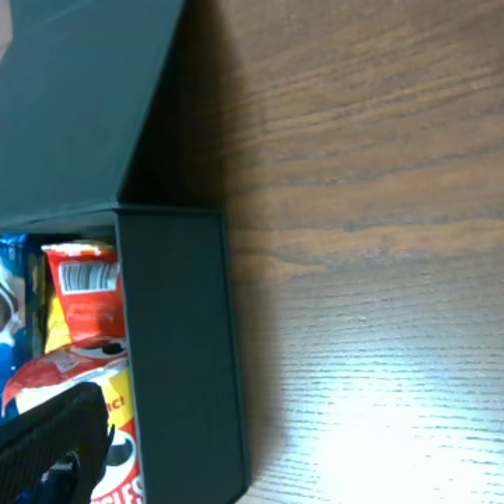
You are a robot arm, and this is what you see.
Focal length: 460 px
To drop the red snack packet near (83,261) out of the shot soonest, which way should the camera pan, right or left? Right.
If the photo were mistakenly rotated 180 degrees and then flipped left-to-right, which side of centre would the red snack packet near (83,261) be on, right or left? Left.
